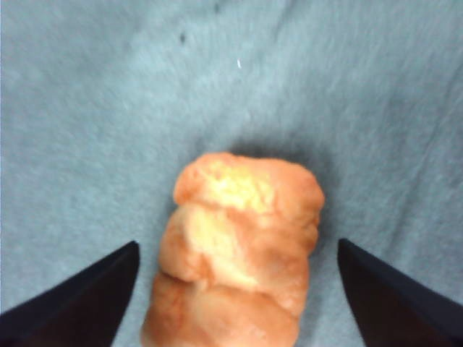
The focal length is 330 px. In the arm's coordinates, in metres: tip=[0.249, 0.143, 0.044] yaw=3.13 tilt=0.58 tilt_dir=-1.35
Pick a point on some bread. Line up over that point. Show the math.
Bread: pixel (235, 260)
Spot straight below the gripper: (239, 250)
Error right in the picture ≈ 0.001 m
Error up in the picture ≈ -0.002 m
Picture right, in the arm's axes = (cos(yaw), sin(yaw)) = (cos(3.13), sin(3.13)) = (-1.000, 0.012)
Picture up, in the arm's axes = (-sin(yaw), cos(yaw)) = (-0.012, -1.000)
Move = error right × picture right + error up × picture up = 0.001 × (-1.000, 0.012) + (-0.002) × (-0.012, -1.000) = (-0.001, 0.002) m
Target = tip + move = (0.249, 0.143) + (-0.001, 0.002) = (0.248, 0.145) m
Distance to move = √((-0.001)² + 0.002²) = 0.002 m
Lined up to begin with (within 0.02 m)? 0.002 < 0.02, so yes
